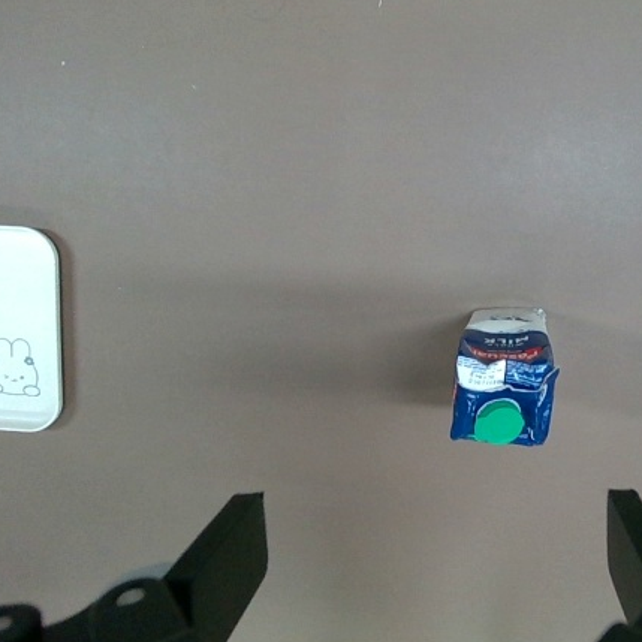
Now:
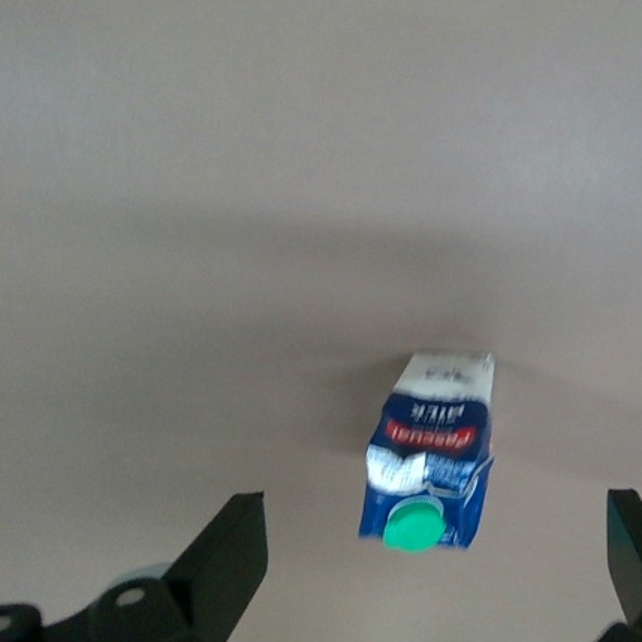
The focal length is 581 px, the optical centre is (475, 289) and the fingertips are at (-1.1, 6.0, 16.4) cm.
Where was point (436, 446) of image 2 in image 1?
[511, 358]
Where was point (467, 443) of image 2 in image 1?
[536, 356]
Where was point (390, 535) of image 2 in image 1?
[480, 430]
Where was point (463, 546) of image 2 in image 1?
[537, 445]
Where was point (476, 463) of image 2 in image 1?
[546, 368]
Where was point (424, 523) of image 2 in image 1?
[507, 418]
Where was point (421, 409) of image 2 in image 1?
[492, 340]
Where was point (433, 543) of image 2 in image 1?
[514, 438]
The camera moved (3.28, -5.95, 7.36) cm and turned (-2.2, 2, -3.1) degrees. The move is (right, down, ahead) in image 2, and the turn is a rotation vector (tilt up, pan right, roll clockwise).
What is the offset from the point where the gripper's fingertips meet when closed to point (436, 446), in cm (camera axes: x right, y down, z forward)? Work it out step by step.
Same point in image 1: (511, 358)
Lens distortion: small
Without the rotation = (511, 358) rotated by (2.2, -2, 3.1) degrees = (487, 337)
Parallax in y = 337 − 446 = -109 px
Pixels from centre = 337 − 289 = 48 px
Depth = (focal length × move down − pixels from centre × move ahead) / parallax = (581 × (-5.95) − 48 × 7.36) / (-109) = (-3456.95 − 353.28) / (-109) = -3810.23 / (-109) = 35.0 cm
Right of the camera = (x − centre x) × depth / focal length = (436 − 475) × 35.0 / 581 = -2.3 cm
Down from the camera = (y − centre y) × depth / focal length = (446 − 289) × 35.0 / 581 = 9.5 cm
From the fingertips = (right, down, depth) − fingertips = (-2.3, 9.5, 35.0) − (-1.1, 6.0, 16.4) = (-1.2, 3.5, 18.6) cm
Between the fingers? no
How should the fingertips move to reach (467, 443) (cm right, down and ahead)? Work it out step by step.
Same point in image 1: (536, 356)
Lens distortion: small
Without the rotation = (536, 356) rotated by (2.2, -2, 3.1) degrees = (512, 336)
Parallax in y = 336 − 443 = -107 px
Pixels from centre = 336 − 289 = 47 px
Depth = (focal length × move down − pixels from centre × move ahead) / parallax = (581 × (-5.95) − 47 × 7.36) / (-107) = (-3456.95 − 345.92) / (-107) = -3802.87 / (-107) = 35.5 cm
Right of the camera = (x − centre x) × depth / focal length = (467 − 475) × 35.5 / 581 = -0.5 cm
Down from the camera = (y − centre y) × depth / focal length = (443 − 289) × 35.5 / 581 = 9.4 cm
From the fingertips = (right, down, depth) − fingertips = (-0.5, 9.4, 35.5) − (-1.1, 6.0, 16.4) = (0.6, 3.4, 19.1) cm
Between the fingers? no
